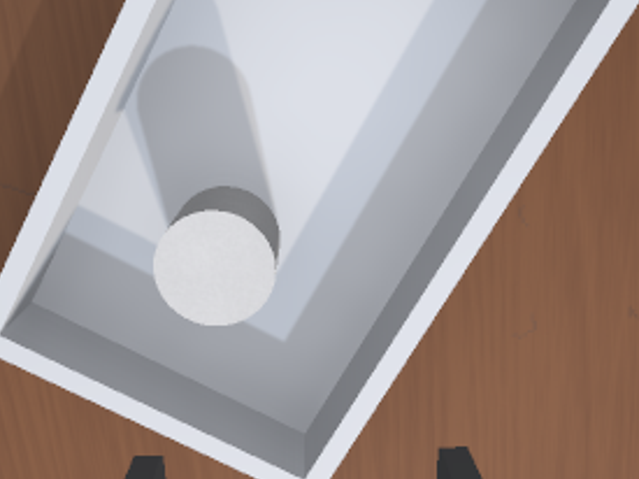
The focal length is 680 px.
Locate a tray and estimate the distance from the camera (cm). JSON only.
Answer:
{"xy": [317, 94], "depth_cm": 14.0}

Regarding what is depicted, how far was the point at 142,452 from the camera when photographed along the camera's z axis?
169mm

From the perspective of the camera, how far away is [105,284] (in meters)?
0.15

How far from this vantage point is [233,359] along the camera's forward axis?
6.23 inches

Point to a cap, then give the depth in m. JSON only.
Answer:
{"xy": [219, 256], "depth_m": 0.130}

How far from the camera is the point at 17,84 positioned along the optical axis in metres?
0.14

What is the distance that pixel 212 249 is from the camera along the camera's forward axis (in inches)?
5.09

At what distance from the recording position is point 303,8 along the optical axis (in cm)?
13.4

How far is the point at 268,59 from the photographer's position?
0.451 feet
